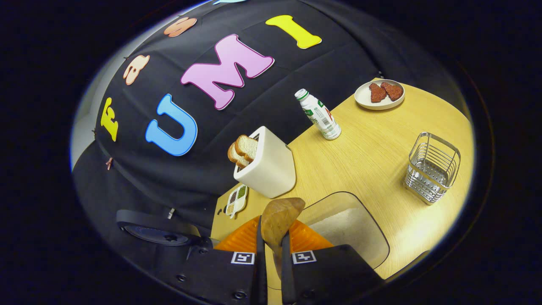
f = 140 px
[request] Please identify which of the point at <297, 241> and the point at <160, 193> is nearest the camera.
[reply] the point at <297, 241>
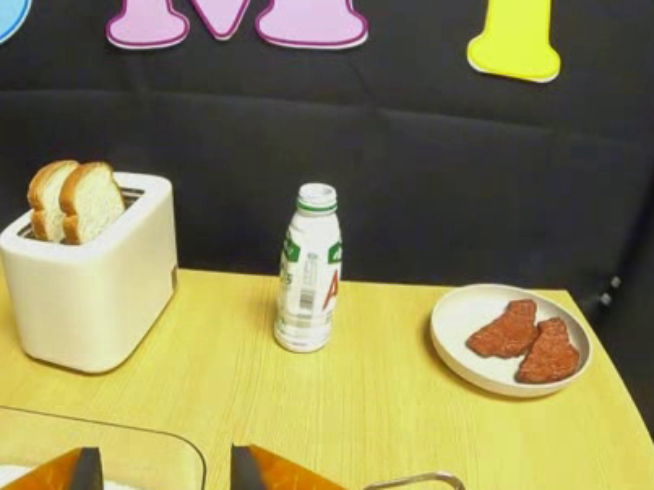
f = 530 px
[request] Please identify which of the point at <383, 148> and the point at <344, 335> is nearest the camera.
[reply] the point at <344, 335>
